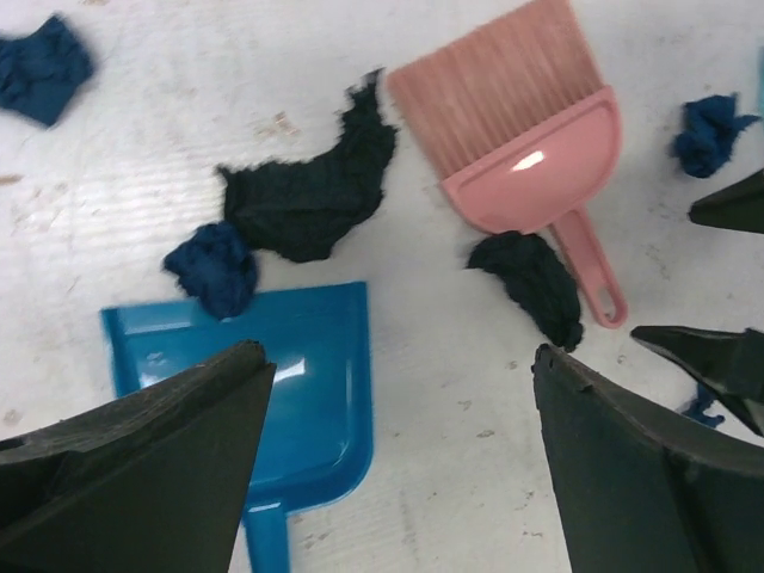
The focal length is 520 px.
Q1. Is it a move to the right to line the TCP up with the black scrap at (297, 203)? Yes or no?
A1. No.

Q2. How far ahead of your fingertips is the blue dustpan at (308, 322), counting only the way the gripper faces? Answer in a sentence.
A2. The approach-axis offset between the TCP and the blue dustpan at (308, 322) is 8 centimetres.

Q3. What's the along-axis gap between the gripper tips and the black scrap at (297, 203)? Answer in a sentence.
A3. The forward offset of the black scrap at (297, 203) from the gripper's fingertips along the gripper's pointing direction is 10 centimetres.

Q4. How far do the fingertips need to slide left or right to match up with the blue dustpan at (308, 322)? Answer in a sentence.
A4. With respect to the gripper tips, the lateral displacement of the blue dustpan at (308, 322) is 5 centimetres to the left.

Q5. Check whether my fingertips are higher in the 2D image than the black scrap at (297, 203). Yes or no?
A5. No.

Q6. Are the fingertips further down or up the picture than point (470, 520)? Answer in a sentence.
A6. The fingertips are further up in the picture.

